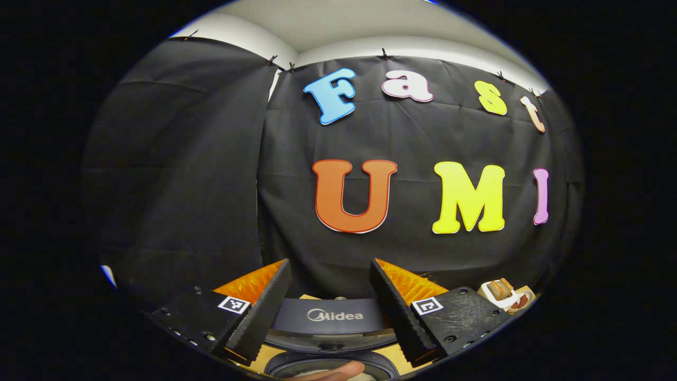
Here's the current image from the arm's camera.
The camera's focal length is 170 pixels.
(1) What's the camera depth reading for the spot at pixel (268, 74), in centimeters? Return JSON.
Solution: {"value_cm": 65.6}
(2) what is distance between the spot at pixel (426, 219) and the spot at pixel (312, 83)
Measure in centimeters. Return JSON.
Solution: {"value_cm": 88.7}
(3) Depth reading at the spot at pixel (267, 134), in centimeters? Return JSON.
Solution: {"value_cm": 70.0}
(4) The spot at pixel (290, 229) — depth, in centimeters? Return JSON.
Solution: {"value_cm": 65.3}
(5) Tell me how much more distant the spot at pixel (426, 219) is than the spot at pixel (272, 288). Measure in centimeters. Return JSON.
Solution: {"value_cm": 45.9}
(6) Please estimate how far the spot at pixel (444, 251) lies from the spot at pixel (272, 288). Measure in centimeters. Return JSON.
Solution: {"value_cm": 63.5}
